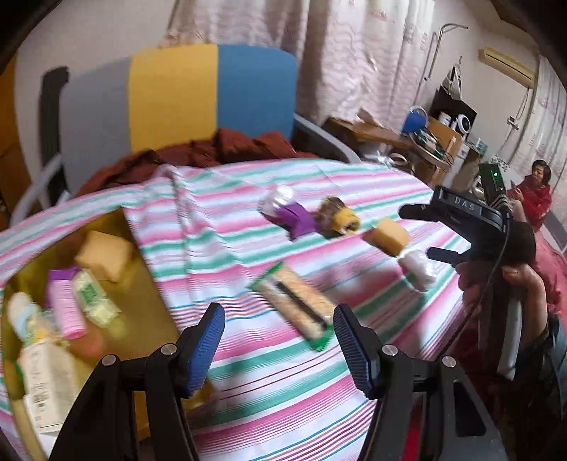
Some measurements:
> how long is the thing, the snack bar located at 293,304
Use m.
0.106
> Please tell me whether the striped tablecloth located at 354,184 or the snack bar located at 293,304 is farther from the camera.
striped tablecloth
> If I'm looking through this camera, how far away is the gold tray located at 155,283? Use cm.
23.7
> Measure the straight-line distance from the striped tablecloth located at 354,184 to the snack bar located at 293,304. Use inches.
15.1
